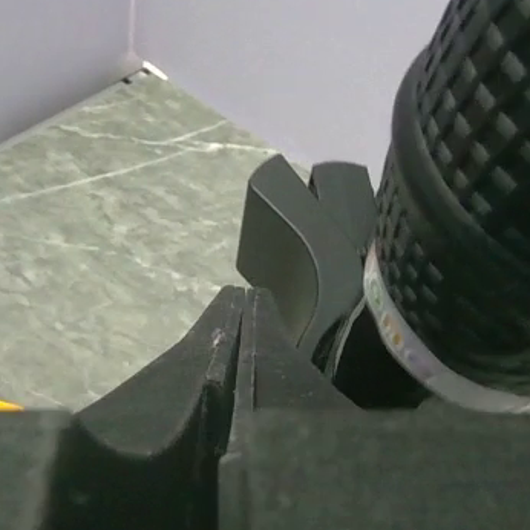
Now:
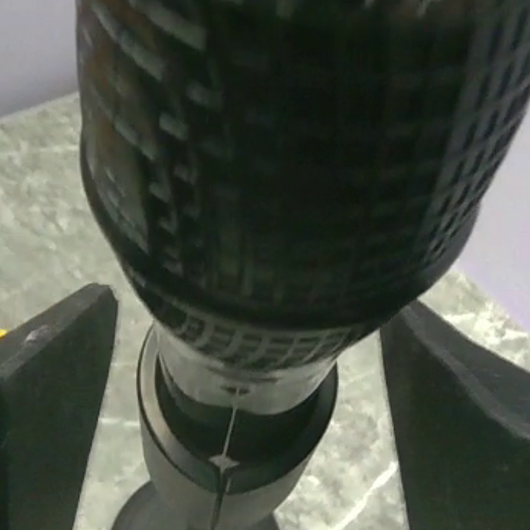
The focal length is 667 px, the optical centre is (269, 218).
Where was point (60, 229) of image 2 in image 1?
[28, 282]
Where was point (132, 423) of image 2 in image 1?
hidden
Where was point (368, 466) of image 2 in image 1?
hidden
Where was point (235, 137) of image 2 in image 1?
moved
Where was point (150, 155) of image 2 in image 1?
moved
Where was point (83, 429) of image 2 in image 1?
on the gripper
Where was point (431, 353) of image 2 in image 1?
on the gripper
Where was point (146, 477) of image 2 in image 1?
hidden
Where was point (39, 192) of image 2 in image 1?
out of view
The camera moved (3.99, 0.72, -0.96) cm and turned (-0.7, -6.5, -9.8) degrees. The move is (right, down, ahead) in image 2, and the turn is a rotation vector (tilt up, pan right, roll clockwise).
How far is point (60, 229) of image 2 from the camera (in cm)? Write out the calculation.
Match in image 1: (28, 282)
Lens distortion: small
Without the rotation = (28, 282) rotated by (0.7, 6.5, 9.8) degrees = (104, 238)
Shift in x = 104 - 60 = 44 px
Pixels from centre = 104 - 269 = -165 px
Depth = (focal length · move right - pixels from centre · move ahead) / shift = (667 · 3.99 - (-165) · (-0.96)) / 44 = (2661.33 - 158.4) / 44 = 2502.93 / 44 = 56.9 cm
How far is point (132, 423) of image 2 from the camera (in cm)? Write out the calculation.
Match in image 1: hidden, so can't triangulate
Estimated depth ≈ 46.6 cm
